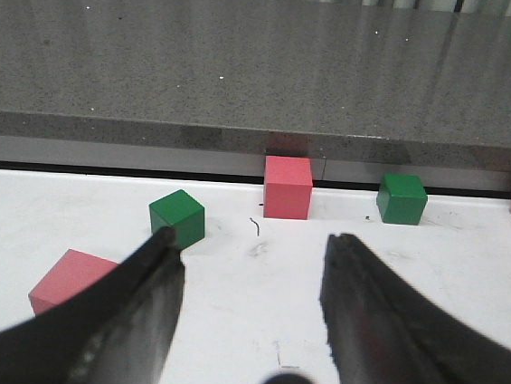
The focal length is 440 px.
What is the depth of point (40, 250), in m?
0.52
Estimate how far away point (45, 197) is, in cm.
59.6
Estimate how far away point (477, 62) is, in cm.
85.0
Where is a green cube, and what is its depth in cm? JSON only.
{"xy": [177, 211], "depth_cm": 52.0}
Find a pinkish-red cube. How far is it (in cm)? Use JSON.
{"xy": [288, 183], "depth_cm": 55.8}
